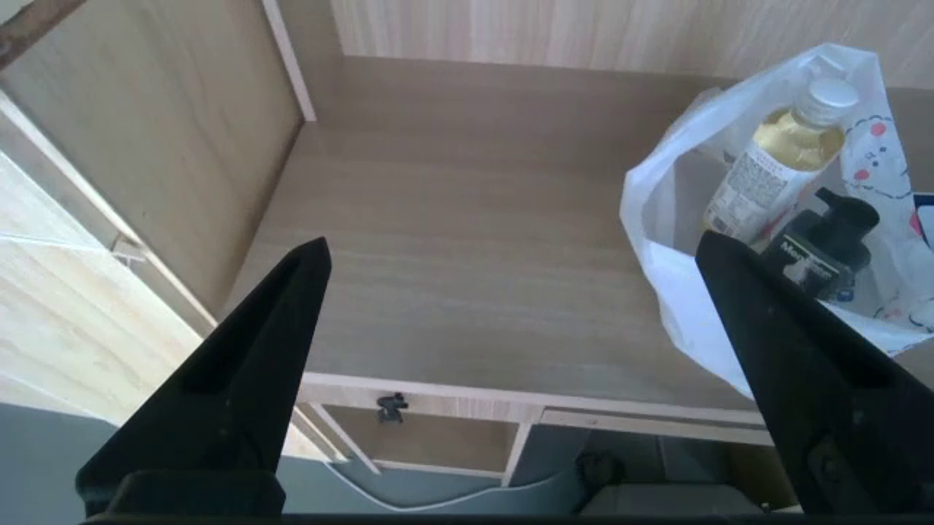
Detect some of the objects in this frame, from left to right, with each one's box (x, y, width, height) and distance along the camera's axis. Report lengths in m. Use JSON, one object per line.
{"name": "white plastic bag", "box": [620, 44, 314, 353], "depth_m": 0.494}
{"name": "clear bottle with yellow liquid", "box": [703, 79, 155, 165], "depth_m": 0.390}
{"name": "black pump bottle", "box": [762, 188, 117, 111], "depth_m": 0.379}

